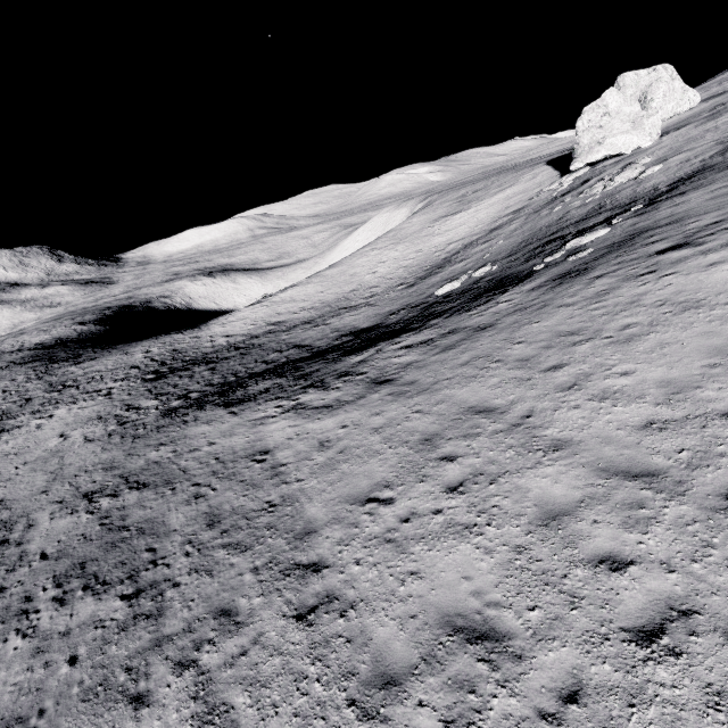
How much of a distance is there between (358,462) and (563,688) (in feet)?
23.0

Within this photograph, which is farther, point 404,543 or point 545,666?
point 404,543

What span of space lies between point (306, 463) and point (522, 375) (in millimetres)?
7597

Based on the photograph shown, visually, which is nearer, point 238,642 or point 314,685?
point 314,685

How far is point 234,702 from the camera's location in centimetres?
657

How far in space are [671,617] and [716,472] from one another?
2.80 metres

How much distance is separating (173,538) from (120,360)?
4280 cm

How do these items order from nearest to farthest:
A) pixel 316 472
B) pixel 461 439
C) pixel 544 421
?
pixel 544 421 → pixel 461 439 → pixel 316 472

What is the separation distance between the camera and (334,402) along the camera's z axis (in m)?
16.0

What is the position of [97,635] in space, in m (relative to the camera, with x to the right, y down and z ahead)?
(-6.77, 6.89, 9.24)

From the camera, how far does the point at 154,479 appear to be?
53.0 feet

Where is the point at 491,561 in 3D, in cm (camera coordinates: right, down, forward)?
(239, 369, 680)

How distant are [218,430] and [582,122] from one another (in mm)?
42865

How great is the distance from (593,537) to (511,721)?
308cm

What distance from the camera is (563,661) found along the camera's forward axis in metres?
5.17

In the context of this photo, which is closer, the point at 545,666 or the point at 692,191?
the point at 545,666

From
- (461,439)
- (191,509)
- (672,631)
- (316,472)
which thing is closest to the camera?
(672,631)

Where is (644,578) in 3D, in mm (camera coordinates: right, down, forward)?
(4291, 3281, 5570)

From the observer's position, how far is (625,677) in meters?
4.77

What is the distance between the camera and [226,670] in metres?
7.15

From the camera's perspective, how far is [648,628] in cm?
507

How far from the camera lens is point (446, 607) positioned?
646 centimetres

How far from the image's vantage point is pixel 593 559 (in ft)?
20.0
